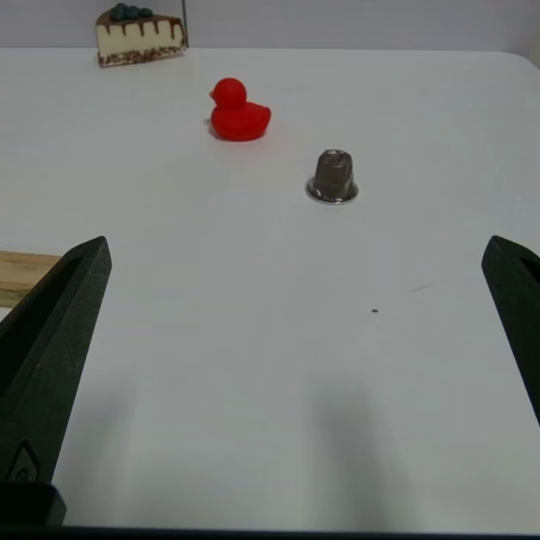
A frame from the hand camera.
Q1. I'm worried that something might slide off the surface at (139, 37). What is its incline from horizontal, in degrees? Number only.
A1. 86

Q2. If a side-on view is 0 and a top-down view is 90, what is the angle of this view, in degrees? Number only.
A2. 42

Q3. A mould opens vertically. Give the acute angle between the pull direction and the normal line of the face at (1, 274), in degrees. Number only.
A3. 1

